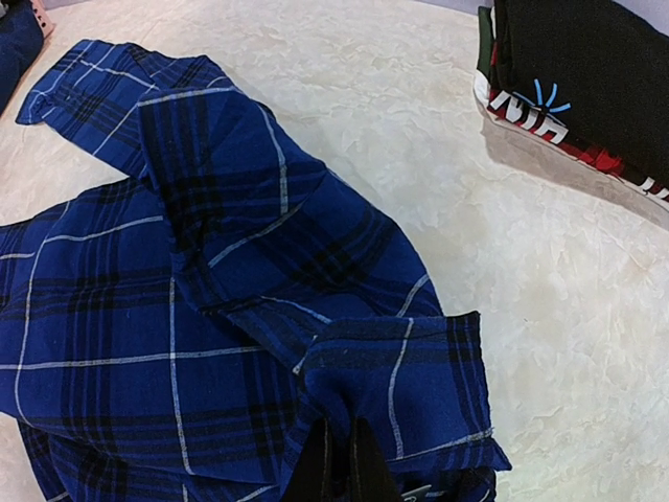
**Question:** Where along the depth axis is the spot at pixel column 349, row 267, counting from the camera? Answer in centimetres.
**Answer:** 21.2 cm.

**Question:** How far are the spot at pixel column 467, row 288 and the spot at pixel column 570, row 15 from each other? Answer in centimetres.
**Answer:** Best guess: 26.9 cm.

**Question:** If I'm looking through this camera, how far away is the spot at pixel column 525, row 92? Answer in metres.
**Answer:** That's 0.214 m.

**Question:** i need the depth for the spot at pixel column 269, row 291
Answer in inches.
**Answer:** It's 8.1 in away.

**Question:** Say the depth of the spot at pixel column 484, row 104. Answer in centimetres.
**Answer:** Approximately 30.1 cm.

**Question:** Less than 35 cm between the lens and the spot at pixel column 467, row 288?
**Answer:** Yep.

